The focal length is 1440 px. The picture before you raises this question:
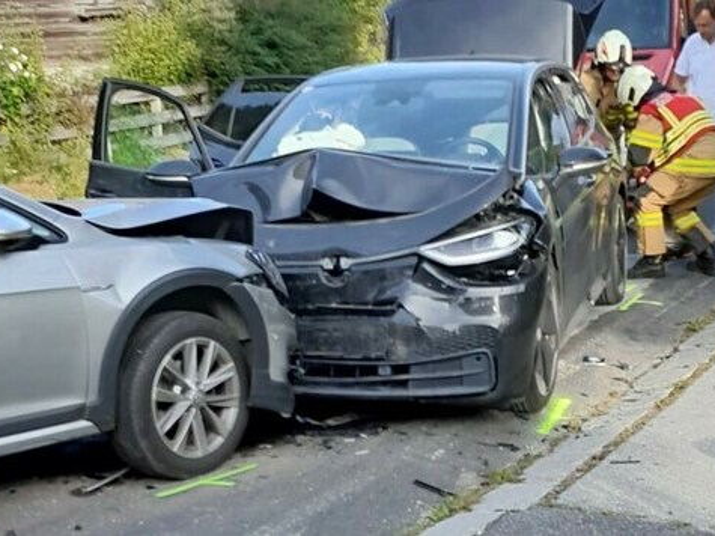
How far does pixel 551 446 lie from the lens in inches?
251

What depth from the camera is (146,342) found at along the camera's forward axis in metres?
5.88

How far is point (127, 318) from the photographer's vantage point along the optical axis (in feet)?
18.9

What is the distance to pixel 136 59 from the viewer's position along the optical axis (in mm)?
20138

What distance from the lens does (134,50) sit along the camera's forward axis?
20.2 m

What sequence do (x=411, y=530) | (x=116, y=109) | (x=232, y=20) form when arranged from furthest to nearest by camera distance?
(x=232, y=20)
(x=116, y=109)
(x=411, y=530)

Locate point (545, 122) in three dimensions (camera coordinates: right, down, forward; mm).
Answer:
(1045, -807, 7990)

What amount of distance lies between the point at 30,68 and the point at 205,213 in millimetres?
11501

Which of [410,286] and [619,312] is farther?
[619,312]

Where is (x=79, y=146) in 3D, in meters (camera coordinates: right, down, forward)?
(-3.29, -1.43, 17.08)

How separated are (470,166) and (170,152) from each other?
8.18m

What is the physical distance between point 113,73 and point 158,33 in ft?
3.61

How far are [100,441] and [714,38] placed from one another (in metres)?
6.69

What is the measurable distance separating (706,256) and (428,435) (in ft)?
15.3

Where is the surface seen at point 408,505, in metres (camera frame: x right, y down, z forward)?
(0.20, 0.93, 5.65)

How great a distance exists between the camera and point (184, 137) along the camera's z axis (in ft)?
43.1

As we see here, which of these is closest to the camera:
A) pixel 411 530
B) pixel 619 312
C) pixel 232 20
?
pixel 411 530

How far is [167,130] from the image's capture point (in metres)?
15.3

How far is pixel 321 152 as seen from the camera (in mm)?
7239

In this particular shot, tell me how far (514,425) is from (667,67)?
8.80 metres

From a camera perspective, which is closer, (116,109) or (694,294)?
(694,294)

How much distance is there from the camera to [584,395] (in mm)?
7394

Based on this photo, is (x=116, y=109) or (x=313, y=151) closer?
(x=313, y=151)
